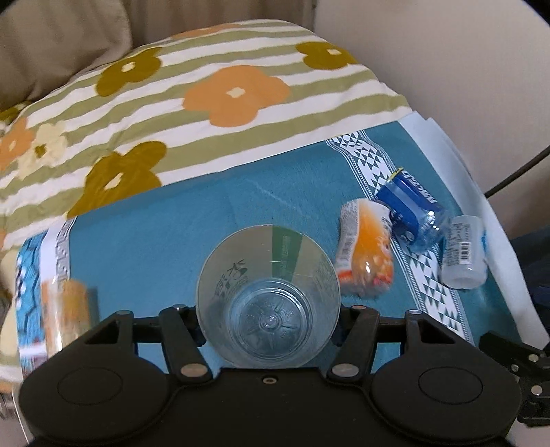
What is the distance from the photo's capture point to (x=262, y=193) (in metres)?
0.298

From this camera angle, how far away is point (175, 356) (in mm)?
67

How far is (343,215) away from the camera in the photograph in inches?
9.94

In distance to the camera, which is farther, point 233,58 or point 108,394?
point 233,58

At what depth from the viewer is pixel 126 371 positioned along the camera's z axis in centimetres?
5.4

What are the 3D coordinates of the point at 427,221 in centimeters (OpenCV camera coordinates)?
(16.3, -1.9, 23.0)

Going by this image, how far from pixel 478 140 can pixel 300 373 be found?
2.831 ft

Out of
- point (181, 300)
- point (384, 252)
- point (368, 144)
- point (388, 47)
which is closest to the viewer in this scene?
point (384, 252)

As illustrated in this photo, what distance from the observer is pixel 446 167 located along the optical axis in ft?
1.008

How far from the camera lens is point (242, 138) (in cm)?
56.3

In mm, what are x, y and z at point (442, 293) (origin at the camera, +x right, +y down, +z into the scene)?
(210, 66, 258)

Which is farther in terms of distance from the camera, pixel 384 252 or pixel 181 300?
pixel 181 300

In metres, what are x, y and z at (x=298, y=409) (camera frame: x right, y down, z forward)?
(0.006, 0.039, 0.048)

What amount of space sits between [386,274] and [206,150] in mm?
481

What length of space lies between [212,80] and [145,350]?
0.722m

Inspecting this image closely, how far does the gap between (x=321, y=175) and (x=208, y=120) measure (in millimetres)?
413

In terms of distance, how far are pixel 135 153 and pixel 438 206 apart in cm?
63.1

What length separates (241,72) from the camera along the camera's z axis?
65.8cm

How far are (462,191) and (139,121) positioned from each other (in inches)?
29.23

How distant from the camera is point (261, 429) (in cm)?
4.2

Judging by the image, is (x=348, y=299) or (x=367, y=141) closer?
(x=348, y=299)

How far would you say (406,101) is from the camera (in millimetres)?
588

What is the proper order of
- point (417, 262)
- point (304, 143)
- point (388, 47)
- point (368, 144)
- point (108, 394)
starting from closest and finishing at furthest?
point (108, 394) → point (417, 262) → point (368, 144) → point (304, 143) → point (388, 47)
